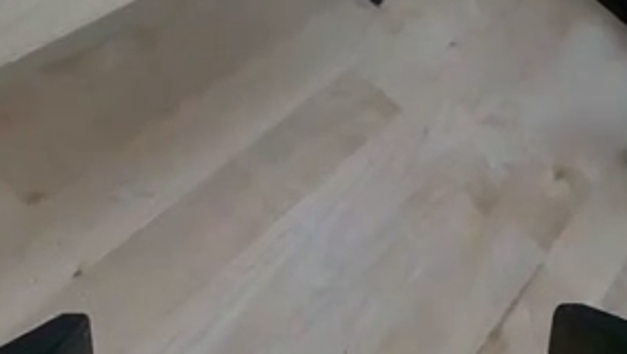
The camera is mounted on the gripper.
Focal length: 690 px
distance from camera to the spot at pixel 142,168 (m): 0.40
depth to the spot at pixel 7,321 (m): 0.33
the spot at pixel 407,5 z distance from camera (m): 0.57
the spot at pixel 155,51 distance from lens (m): 0.45
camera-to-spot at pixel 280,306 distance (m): 0.39
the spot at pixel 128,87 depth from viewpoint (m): 0.43
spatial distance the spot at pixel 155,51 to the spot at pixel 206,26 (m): 0.05
